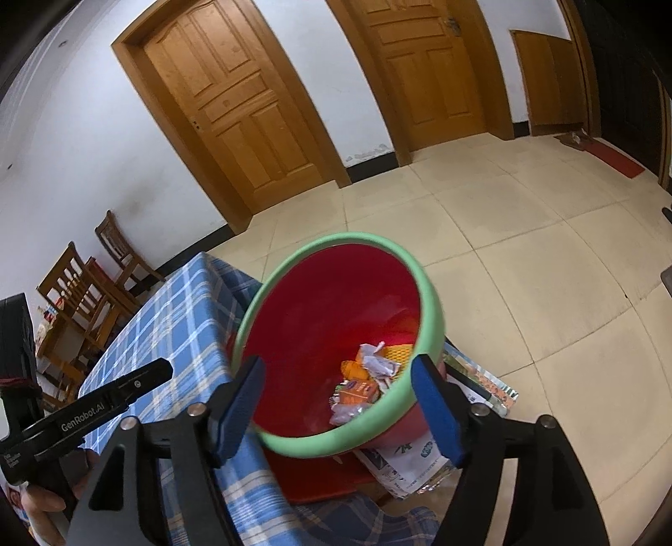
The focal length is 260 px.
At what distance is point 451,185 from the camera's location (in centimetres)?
123.4

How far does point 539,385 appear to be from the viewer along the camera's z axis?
498 mm

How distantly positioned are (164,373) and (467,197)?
4.454ft

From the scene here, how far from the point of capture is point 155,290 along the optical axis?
2096 millimetres

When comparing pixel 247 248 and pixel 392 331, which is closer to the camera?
pixel 392 331

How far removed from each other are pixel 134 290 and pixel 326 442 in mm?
3026

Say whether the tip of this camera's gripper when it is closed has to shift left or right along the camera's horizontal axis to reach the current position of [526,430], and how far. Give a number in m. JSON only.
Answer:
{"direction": "right", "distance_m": 0.067}

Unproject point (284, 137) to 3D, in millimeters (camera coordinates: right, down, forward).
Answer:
(-378, -1117, 1595)

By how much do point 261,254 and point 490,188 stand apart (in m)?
1.382

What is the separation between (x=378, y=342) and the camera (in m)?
0.459

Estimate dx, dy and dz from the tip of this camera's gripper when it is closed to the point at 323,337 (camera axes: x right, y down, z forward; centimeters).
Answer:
(-2.2, 3.9, 29.5)

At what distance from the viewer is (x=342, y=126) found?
138.6 cm

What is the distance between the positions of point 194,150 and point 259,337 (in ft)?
5.944

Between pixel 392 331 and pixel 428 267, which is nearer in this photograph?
pixel 392 331

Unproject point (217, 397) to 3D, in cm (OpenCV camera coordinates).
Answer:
(-4.5, 4.0, 8.4)

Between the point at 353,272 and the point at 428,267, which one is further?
the point at 428,267

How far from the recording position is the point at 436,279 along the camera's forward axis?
2.914 ft

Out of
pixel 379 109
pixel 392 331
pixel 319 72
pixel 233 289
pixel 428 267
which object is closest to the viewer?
pixel 392 331

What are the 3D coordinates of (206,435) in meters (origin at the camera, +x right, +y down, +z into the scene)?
(-0.043, 0.048, 0.068)

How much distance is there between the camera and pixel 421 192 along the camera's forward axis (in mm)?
1293

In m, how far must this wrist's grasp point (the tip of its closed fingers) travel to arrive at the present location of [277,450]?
0.111

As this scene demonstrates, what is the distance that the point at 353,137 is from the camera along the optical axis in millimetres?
1452

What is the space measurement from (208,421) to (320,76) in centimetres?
169.6

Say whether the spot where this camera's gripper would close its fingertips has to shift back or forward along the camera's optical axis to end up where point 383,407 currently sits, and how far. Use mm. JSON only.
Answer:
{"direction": "forward", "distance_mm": 34}

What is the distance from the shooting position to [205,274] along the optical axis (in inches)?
15.40

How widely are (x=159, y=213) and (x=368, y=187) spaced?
168.8 cm

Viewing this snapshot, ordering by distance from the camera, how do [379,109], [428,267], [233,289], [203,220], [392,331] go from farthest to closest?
[203,220] → [379,109] → [428,267] → [233,289] → [392,331]
